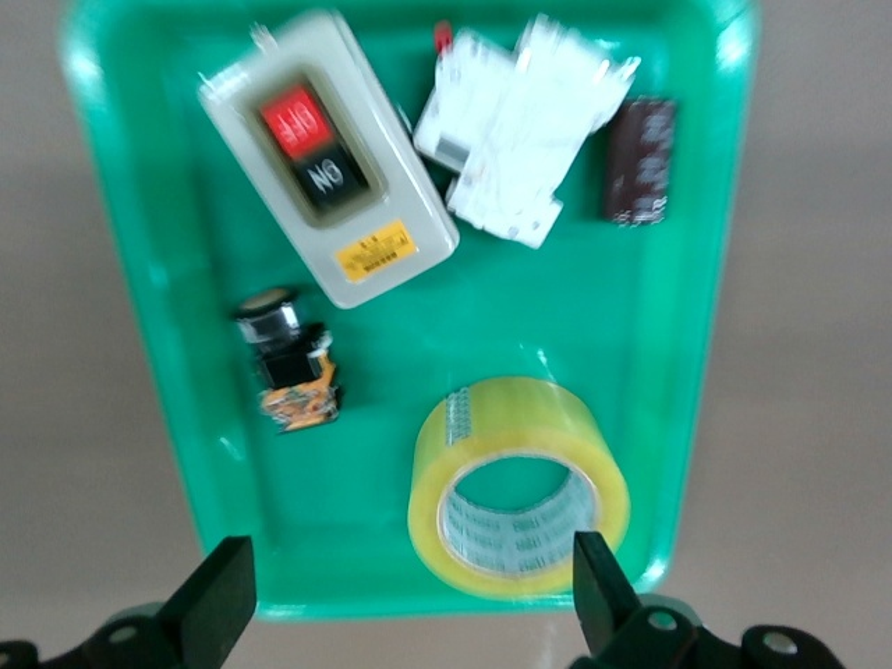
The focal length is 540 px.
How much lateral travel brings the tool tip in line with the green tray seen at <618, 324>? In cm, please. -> 9.7 cm right, more or less.
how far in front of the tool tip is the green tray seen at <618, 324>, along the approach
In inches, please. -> Roughly 4.7 in.
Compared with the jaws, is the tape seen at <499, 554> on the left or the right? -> The tape seen at <499, 554>? right.
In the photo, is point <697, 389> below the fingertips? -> No.
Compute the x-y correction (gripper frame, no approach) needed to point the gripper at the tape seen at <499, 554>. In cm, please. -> Go 3.7 cm right and 6.8 cm down.
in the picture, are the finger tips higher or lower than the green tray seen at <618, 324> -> In the picture, the finger tips appear lower than the green tray seen at <618, 324>.
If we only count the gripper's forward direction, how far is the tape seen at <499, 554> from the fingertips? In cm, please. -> The tape seen at <499, 554>: 12.9 cm.
